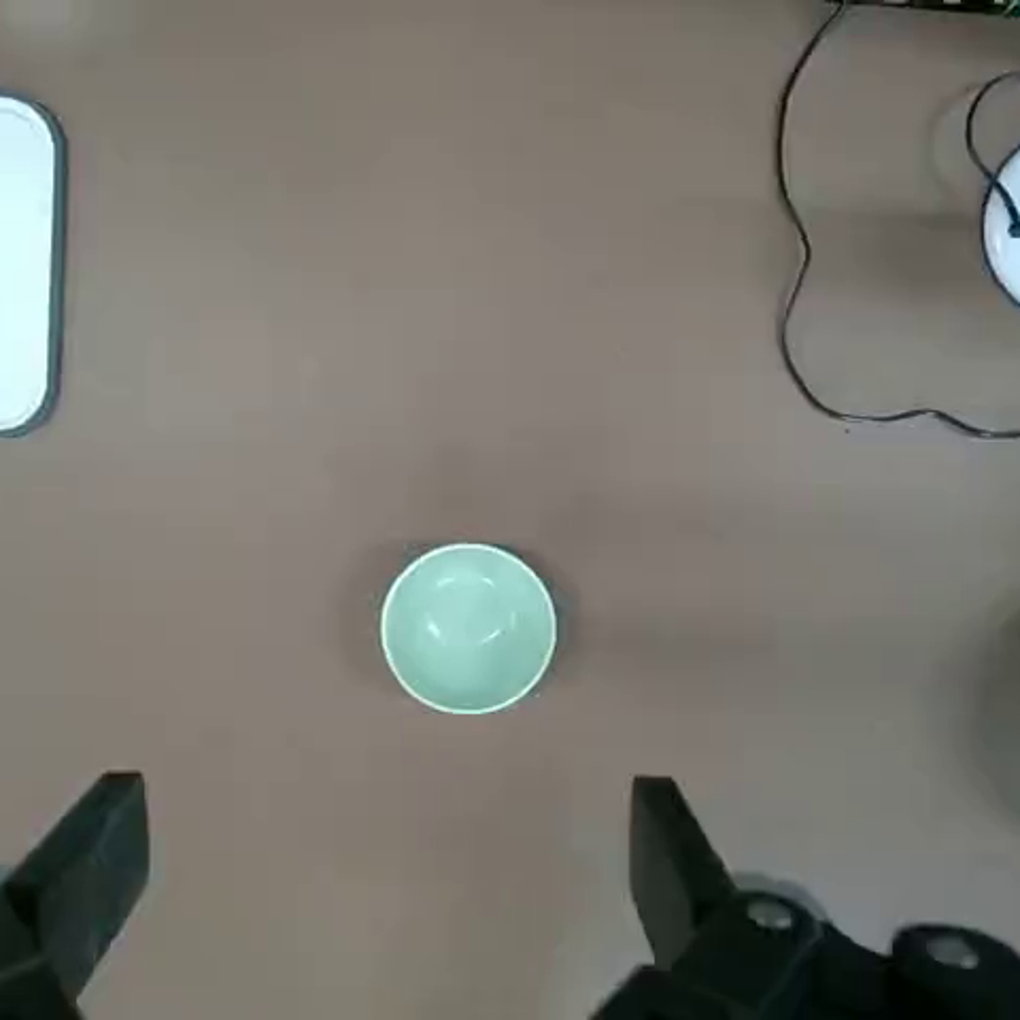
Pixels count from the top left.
What distance separates the small green bowl at x=470, y=625 from the camera? Report lengths in cm. Digits only.
Answer:
61.6
Teleop here, how wide is the small green bowl at x=470, y=625 so I can set the jaws? Report lengths in cm. Digits only.
Answer:
12.9
